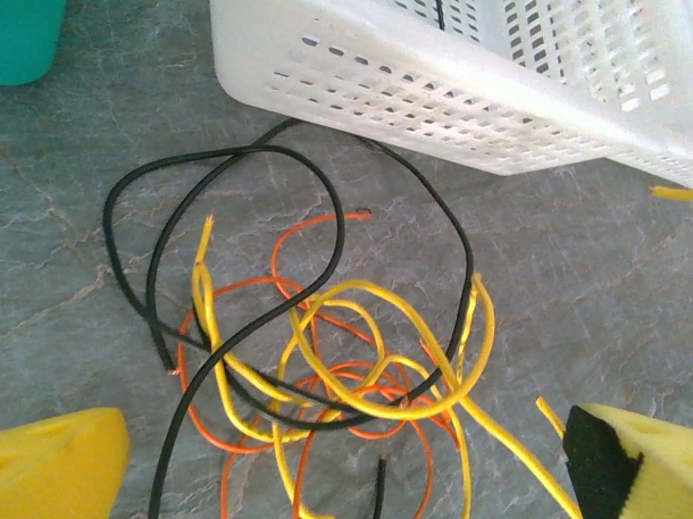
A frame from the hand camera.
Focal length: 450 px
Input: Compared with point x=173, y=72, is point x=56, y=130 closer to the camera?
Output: yes
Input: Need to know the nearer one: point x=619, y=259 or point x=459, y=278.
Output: point x=459, y=278
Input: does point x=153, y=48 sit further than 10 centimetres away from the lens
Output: yes
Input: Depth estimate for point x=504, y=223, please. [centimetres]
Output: 28.9
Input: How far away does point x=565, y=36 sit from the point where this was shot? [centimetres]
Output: 28.6
